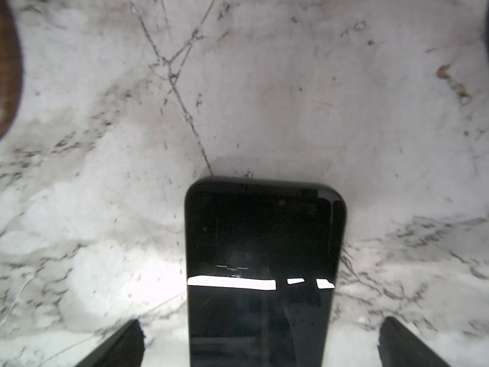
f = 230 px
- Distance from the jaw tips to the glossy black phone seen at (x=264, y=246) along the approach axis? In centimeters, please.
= 2.5
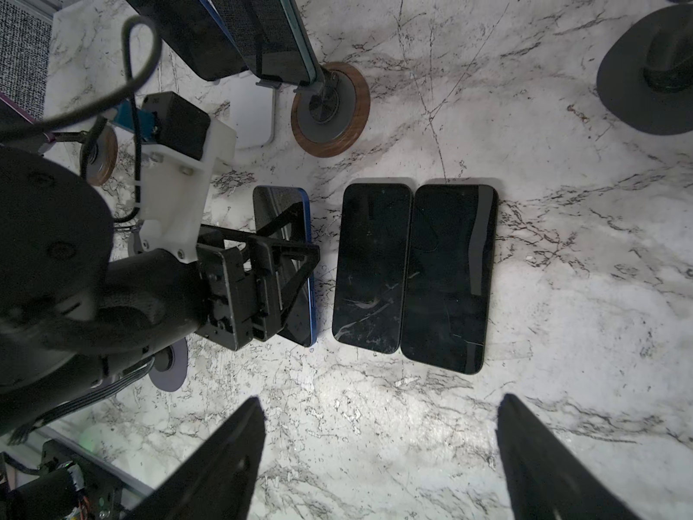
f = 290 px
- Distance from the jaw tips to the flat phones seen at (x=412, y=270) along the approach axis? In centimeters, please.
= 16.2
